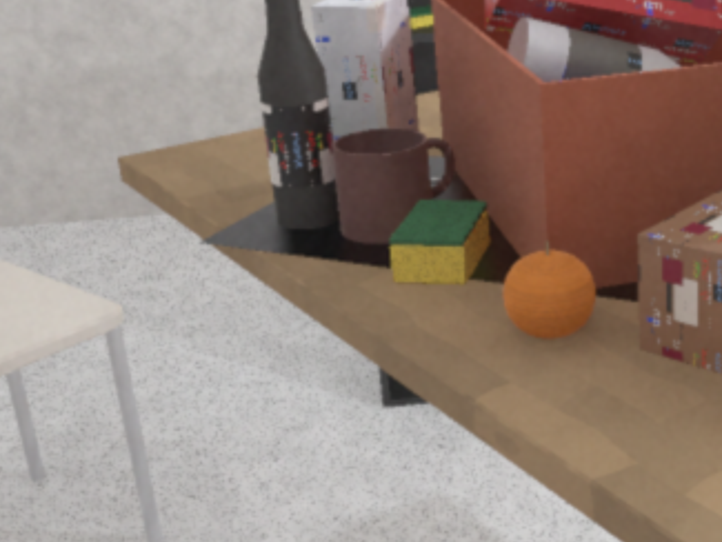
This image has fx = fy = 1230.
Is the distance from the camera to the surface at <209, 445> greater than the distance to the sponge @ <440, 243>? Yes
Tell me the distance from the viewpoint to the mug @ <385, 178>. 107.9 centimeters from the camera.
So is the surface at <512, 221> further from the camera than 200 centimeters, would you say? No
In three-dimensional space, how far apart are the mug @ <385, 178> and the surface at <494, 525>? Around 129.4 centimeters.
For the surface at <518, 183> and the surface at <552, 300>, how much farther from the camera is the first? The surface at <518, 183> is 15.5 centimeters farther back.
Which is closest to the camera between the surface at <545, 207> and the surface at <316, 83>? The surface at <545, 207> sits closer.
